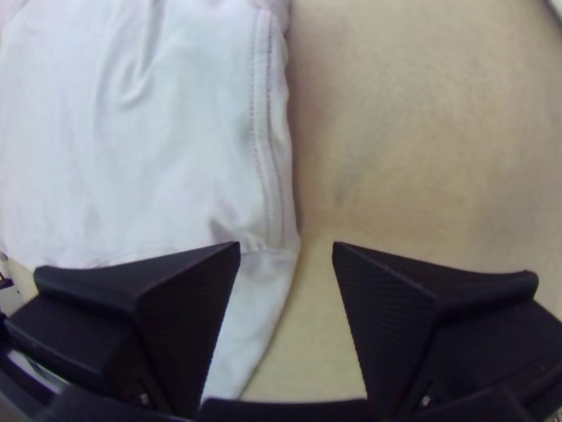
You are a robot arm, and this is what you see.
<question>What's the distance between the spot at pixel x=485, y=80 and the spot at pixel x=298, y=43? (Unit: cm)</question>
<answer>about 10.6 cm</answer>
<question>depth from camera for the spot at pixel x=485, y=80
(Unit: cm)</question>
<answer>about 9.9 cm</answer>
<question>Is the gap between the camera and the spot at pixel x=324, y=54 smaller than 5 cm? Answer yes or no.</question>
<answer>no</answer>
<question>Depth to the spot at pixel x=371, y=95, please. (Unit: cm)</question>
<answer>about 11.8 cm</answer>
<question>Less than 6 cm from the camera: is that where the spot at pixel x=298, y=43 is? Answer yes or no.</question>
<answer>no</answer>
